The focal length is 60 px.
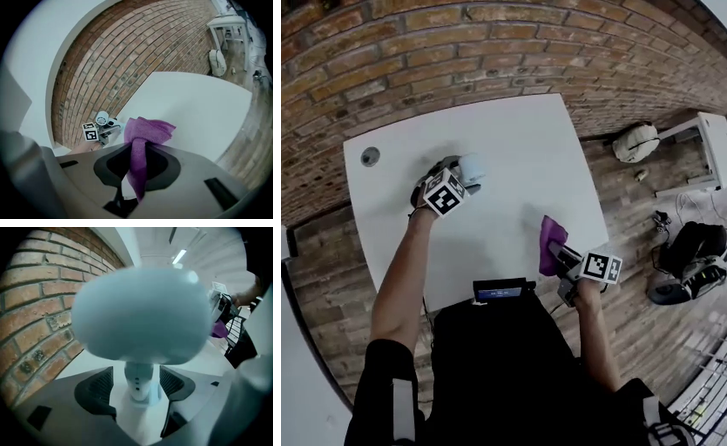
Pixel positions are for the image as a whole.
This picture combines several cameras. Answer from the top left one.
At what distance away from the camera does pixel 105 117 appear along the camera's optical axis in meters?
0.325

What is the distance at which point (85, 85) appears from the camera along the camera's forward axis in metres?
0.432

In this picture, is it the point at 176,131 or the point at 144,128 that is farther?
the point at 176,131

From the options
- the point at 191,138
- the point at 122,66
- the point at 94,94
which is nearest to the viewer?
the point at 191,138

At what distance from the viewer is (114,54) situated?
385 mm

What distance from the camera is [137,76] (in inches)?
19.95

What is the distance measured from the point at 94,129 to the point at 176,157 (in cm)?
34.5

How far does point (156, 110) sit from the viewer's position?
291 millimetres

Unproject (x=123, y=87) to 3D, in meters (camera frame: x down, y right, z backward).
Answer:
(-0.199, -0.127, -0.526)

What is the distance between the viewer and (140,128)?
104 millimetres

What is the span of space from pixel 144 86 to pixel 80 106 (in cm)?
61.5

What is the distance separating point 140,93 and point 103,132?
0.365 m

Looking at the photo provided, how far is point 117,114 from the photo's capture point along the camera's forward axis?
0.634m

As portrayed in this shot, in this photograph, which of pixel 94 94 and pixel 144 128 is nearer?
pixel 144 128

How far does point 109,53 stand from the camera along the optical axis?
369 mm

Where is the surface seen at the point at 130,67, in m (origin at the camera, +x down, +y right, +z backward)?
(-0.349, -0.058, -0.461)

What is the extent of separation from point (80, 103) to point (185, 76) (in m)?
0.795

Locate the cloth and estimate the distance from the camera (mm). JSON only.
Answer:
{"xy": [147, 130], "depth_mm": 101}
